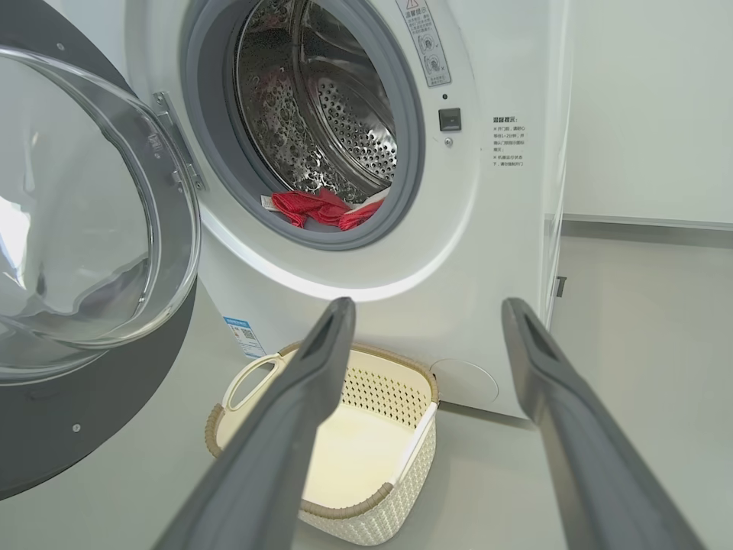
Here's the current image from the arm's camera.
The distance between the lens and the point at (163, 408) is 78 cm.
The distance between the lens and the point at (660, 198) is 79 cm.
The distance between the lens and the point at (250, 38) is 55 cm.
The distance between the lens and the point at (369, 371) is 59 cm.
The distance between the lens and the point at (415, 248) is 48 cm.
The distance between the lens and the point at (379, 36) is 36 cm.
